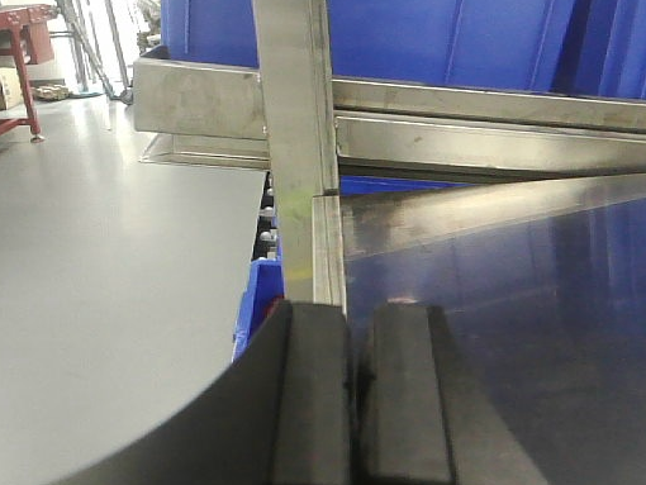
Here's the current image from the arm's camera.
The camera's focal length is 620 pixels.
Is the camera closer to the point at (637, 329) than to the point at (272, 9)? (Y/N)
Answer: Y
From the camera, how far is the point at (342, 450)? I need it in cm. A rough figure will do. Digits only.
Answer: 8
what's the real distance the point at (272, 9) to the point at (362, 380)
I need it in cm. A rough figure will do. Digits only.
Answer: 48
Need the closer of the point at (362, 380) and the point at (535, 75) to the camera.
Answer: point at (362, 380)
